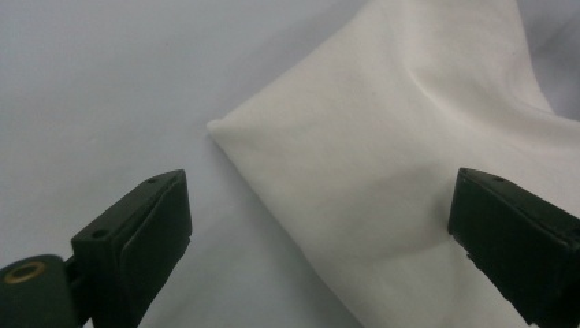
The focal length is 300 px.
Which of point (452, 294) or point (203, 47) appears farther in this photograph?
point (203, 47)

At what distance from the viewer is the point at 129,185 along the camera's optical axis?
13.8cm

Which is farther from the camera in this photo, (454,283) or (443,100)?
(443,100)

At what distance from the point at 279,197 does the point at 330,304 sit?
5.5cm

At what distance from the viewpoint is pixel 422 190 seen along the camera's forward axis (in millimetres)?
128

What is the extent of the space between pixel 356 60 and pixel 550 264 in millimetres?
115

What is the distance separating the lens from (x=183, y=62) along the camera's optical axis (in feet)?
0.56

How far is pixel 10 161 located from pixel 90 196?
0.123ft

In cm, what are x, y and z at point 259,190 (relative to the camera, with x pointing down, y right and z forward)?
(1.3, -1.5, 14.4)

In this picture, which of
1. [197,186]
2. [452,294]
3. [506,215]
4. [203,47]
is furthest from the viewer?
[203,47]

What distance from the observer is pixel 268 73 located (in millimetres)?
181

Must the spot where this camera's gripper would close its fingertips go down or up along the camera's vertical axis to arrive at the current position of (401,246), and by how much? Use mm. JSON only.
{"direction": "down", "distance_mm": 27}

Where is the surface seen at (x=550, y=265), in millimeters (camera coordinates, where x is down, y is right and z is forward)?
(22, 56, 63)

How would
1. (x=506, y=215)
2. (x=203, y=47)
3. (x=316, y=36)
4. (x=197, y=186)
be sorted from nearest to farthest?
(x=506, y=215), (x=197, y=186), (x=203, y=47), (x=316, y=36)

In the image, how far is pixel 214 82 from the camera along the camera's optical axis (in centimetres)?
17.0

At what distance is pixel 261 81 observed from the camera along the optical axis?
17.8 centimetres

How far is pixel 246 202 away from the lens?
0.15 m

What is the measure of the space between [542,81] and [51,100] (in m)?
0.34

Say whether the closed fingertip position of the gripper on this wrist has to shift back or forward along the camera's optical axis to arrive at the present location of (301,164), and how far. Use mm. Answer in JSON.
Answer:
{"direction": "forward", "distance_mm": 22}

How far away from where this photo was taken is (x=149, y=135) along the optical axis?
0.490 feet

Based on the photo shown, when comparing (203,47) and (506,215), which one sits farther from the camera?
(203,47)

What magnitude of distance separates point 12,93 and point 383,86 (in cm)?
17.9

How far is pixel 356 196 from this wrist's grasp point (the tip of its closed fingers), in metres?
0.03

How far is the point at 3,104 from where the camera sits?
5.45 inches

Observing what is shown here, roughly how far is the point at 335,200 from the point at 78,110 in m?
0.13

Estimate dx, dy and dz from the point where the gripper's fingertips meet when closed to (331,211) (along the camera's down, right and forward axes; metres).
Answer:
(0.013, 0.008, 0.016)

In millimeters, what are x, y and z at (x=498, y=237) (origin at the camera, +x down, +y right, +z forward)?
(19, 54, 77)
